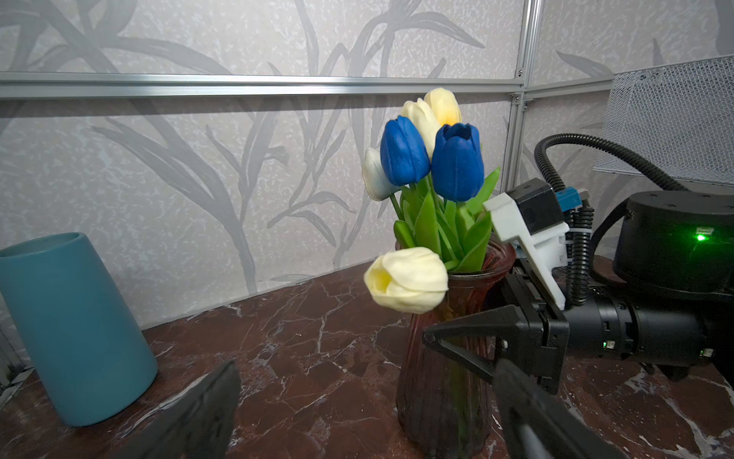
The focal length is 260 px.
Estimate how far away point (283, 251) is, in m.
0.60
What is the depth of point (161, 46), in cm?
41.6
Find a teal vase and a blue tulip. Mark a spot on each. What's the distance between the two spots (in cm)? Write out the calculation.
Teal vase: pixel (88, 349), depth ~ 30.1 cm
Blue tulip: pixel (457, 168), depth ~ 15.7 cm
Offset in the image plane ~ 41.7 cm
Depth offset = 30.1 - 15.7 = 14.4 cm
Distance = sqrt(offset in the image plane**2 + depth offset**2) = sqrt(41.7**2 + 14.4**2) = 44.1 cm
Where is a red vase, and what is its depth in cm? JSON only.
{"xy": [444, 412], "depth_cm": 24.1}
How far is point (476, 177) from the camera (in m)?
0.16
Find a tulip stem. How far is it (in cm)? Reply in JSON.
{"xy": [401, 218], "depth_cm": 21.1}
